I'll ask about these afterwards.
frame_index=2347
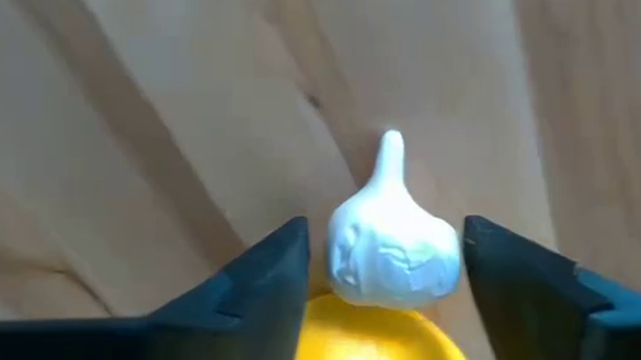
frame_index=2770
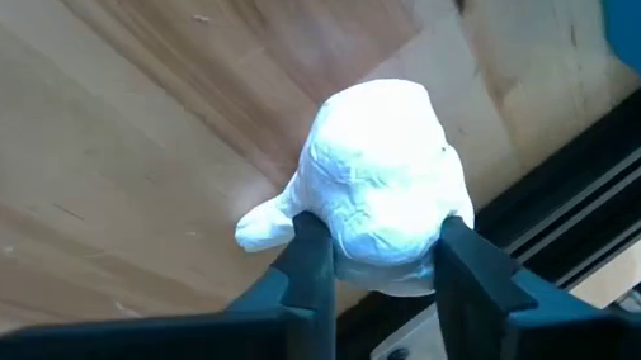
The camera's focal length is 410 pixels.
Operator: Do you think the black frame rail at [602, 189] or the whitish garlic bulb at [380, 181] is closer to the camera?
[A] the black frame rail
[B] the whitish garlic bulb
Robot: [B]
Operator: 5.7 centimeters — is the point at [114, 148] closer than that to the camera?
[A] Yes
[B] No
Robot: [B]
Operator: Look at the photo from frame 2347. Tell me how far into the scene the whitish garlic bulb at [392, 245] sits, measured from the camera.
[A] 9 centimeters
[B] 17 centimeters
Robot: [A]
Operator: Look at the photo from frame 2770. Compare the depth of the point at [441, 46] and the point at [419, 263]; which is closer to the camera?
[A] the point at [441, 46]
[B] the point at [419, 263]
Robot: [B]
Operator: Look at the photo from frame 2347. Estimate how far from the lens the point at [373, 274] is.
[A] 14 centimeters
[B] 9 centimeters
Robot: [B]
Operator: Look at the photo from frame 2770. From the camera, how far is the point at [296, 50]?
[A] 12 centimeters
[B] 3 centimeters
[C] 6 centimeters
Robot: [A]
